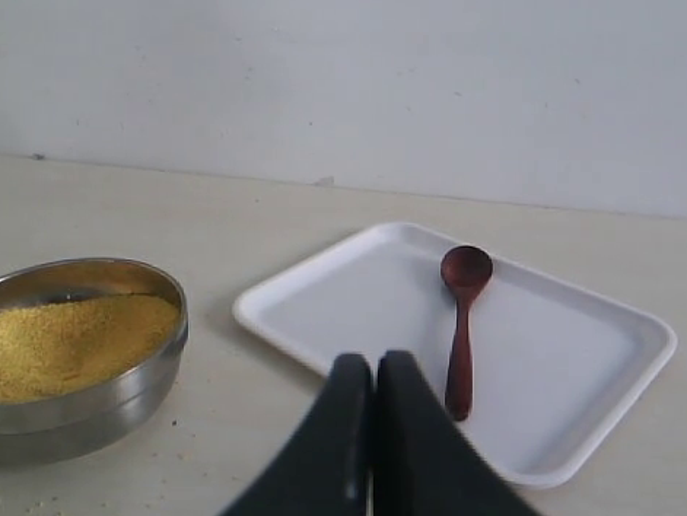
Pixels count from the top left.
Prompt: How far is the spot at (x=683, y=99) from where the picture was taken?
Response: 59 cm

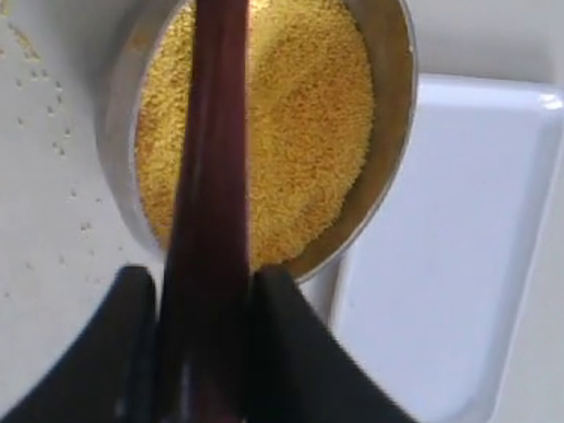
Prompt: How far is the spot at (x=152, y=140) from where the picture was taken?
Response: 26 cm

